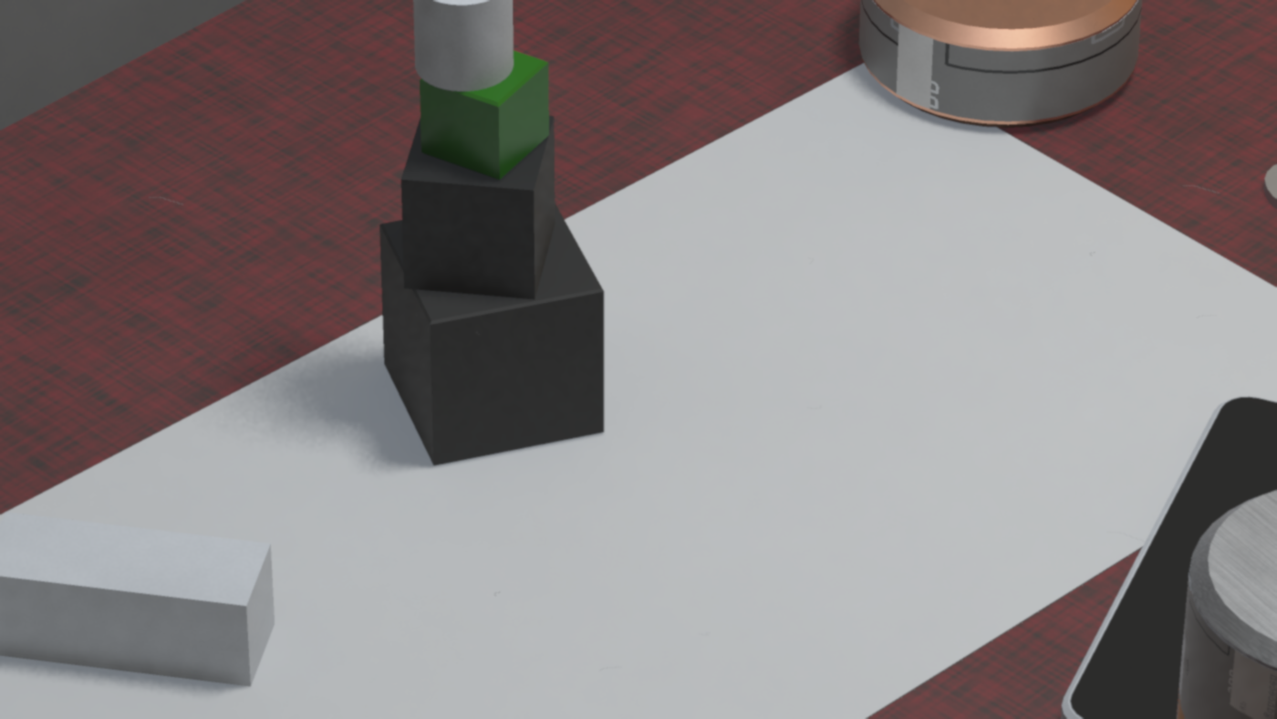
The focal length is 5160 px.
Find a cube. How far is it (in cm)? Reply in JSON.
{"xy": [488, 119], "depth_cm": 136.3}
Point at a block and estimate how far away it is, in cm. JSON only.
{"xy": [497, 356], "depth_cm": 139.7}
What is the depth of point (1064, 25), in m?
1.528
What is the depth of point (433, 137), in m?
1.377
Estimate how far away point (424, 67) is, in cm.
136.4
